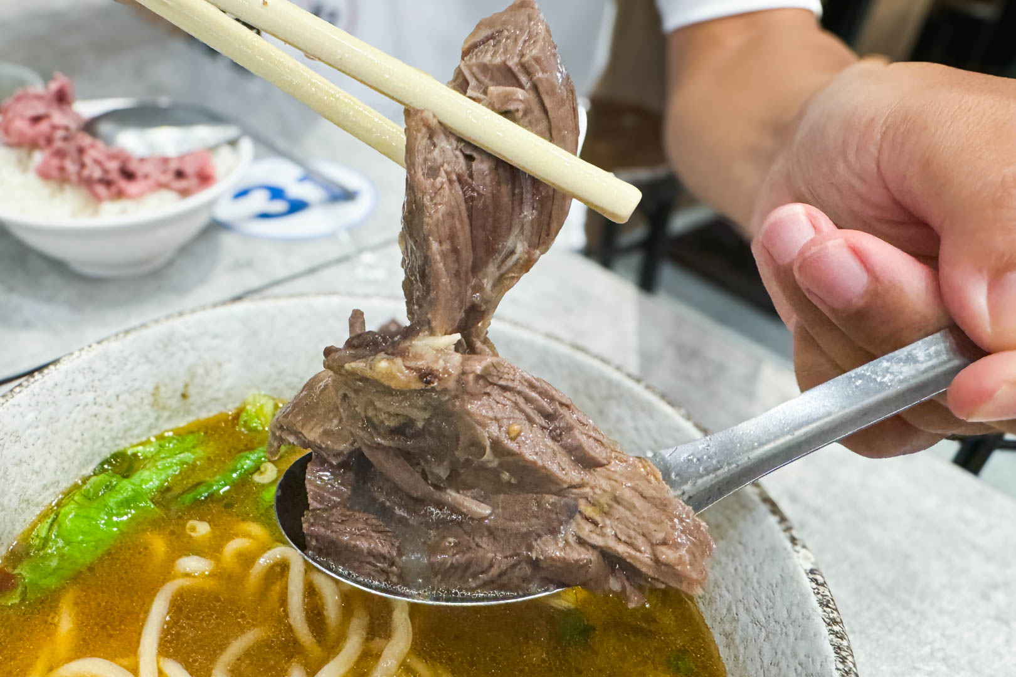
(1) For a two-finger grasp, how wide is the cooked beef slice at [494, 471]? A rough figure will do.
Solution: 47 millimeters
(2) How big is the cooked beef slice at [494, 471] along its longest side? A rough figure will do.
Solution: 90 millimeters
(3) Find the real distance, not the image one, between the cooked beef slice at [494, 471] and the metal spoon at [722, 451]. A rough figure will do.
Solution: 48 millimeters
